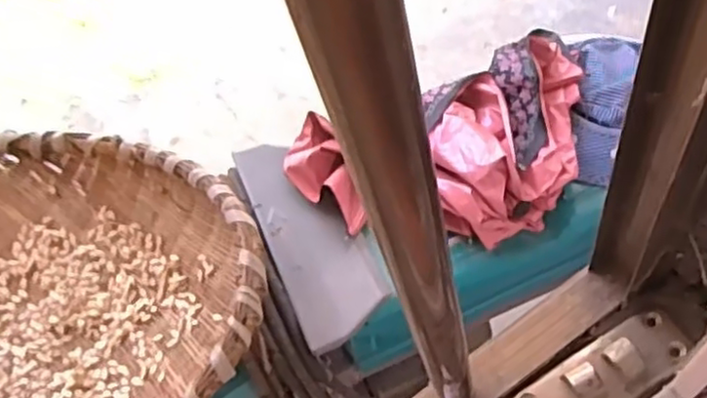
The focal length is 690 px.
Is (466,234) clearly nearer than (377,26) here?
No

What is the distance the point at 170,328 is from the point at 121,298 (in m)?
0.077

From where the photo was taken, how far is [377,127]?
138 millimetres

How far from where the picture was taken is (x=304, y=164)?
0.814 metres

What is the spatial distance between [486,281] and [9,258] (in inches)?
21.17

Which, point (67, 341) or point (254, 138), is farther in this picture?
point (254, 138)

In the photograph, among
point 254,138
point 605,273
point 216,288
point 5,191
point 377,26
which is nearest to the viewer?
point 377,26

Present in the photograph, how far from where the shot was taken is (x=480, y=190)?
0.755 m

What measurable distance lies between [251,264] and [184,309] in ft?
0.445

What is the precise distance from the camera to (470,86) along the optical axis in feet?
2.818

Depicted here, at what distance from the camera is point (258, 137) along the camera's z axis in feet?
5.432

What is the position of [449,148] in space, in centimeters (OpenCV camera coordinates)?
(11.3, -5.8, 78.7)

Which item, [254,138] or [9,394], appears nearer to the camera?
[9,394]

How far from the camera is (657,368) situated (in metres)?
0.331

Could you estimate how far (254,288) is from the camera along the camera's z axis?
0.666 metres

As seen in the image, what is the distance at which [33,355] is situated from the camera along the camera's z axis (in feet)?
2.656

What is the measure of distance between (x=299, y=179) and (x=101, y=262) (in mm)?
238

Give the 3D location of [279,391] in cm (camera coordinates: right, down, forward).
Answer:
(-7.2, 20.0, 73.5)

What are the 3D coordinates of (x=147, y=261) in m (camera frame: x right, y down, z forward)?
(-0.217, 0.070, 0.812)

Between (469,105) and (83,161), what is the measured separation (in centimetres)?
44.5

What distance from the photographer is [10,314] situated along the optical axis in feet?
2.736

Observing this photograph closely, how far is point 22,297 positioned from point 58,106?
1.231 meters

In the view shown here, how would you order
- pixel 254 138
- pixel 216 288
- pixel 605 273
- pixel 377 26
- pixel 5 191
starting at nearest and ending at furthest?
pixel 377 26
pixel 605 273
pixel 216 288
pixel 5 191
pixel 254 138
